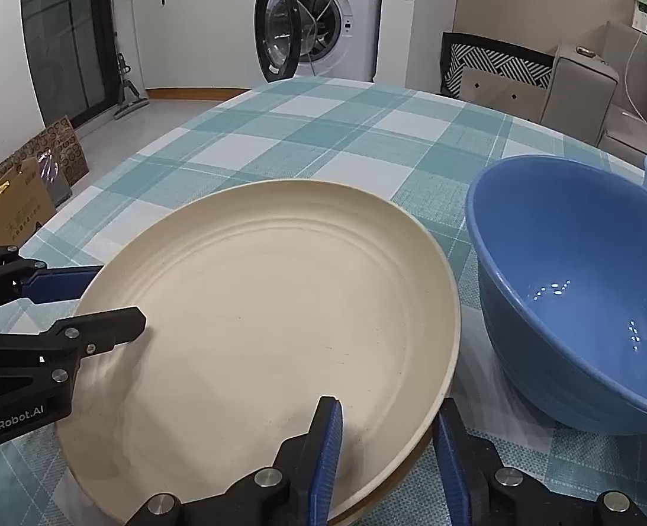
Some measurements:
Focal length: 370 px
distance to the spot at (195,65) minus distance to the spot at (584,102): 1137 millimetres
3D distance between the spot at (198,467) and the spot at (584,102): 1112 millimetres
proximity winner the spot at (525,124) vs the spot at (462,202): the spot at (462,202)
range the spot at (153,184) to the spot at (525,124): 485 millimetres
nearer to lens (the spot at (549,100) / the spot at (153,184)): the spot at (153,184)
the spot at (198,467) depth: 130 millimetres
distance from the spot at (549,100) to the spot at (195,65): 1911 millimetres
